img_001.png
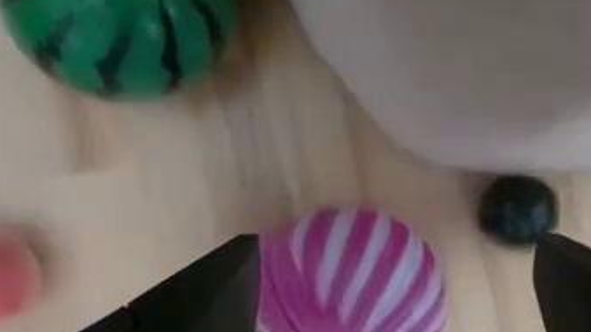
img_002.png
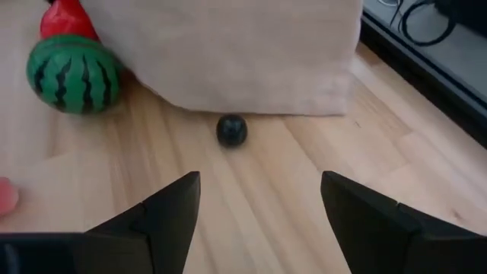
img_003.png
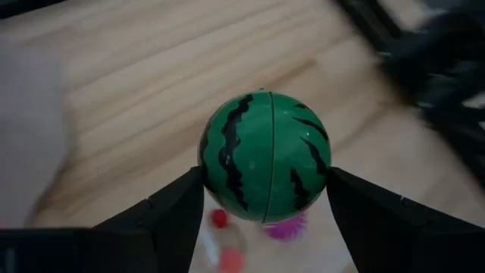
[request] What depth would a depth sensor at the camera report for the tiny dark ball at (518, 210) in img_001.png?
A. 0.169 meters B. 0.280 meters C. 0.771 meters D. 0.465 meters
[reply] A. 0.169 meters
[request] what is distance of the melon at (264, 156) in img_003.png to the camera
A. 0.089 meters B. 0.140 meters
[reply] A. 0.089 meters
